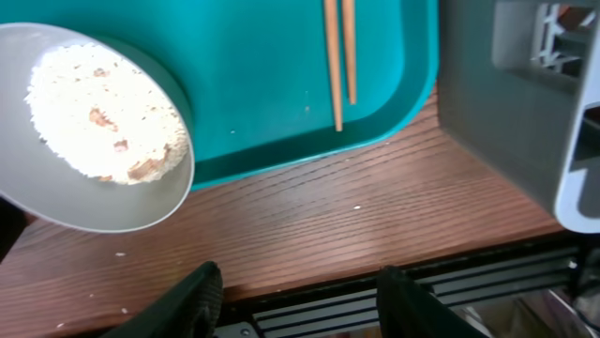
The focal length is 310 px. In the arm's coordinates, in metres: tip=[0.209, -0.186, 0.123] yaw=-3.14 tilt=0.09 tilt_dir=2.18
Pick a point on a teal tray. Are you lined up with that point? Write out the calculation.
Teal tray: at (272, 84)
Where the gripper would land: (290, 123)
Gap right in the image ≈ -0.011 m
Gap up in the image ≈ 0.026 m
Image right, in the arm's axes = (cos(yaw), sin(yaw)) = (cos(-3.14), sin(-3.14)) = (-1.000, -0.002)
Image up, in the arm's axes = (-sin(yaw), cos(yaw)) = (0.002, -1.000)
Move = gap right * image right + gap up * image up = -0.011 * (-1.000, -0.002) + 0.026 * (0.002, -1.000) = (0.011, -0.026) m
Goal = tip + move = (0.209, -0.186) + (0.011, -0.026) = (0.220, -0.212) m
Length of the move = sqrt(0.011^2 + (-0.026)^2) = 0.028 m
Lined up (within 0.02 m)? 0.028 >= 0.02, so no
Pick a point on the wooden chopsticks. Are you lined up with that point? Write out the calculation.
Wooden chopsticks: at (334, 56)
Where the gripper would land: (290, 123)
Gap right in the image ≈ 0.026 m
Gap up in the image ≈ 0.044 m
Image right, in the arm's axes = (cos(yaw), sin(yaw)) = (cos(-3.14), sin(-3.14)) = (-1.000, -0.002)
Image up, in the arm's axes = (-sin(yaw), cos(yaw)) = (0.002, -1.000)
Move = gap right * image right + gap up * image up = 0.026 * (-1.000, -0.002) + 0.044 * (0.002, -1.000) = (-0.026, -0.044) m
Goal = tip + move = (0.209, -0.186) + (-0.026, -0.044) = (0.183, -0.230) m
Length of the move = sqrt((-0.026)^2 + (-0.044)^2) = 0.051 m
Lined up (within 0.02 m)? 0.051 >= 0.02, so no
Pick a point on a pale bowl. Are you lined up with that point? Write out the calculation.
Pale bowl: at (84, 203)
Where the gripper would land: (290, 123)
Gap right in the image ≈ -0.135 m
Gap up in the image ≈ -0.043 m
Image right, in the arm's axes = (cos(yaw), sin(yaw)) = (cos(-3.14), sin(-3.14)) = (-1.000, -0.002)
Image up, in the arm's axes = (-sin(yaw), cos(yaw)) = (0.002, -1.000)
Move = gap right * image right + gap up * image up = -0.135 * (-1.000, -0.002) + (-0.043) * (0.002, -1.000) = (0.135, 0.043) m
Goal = tip + move = (0.209, -0.186) + (0.135, 0.043) = (0.344, -0.143) m
Length of the move = sqrt(0.135^2 + 0.043^2) = 0.142 m
Lined up (within 0.02 m)? 0.142 >= 0.02, so no
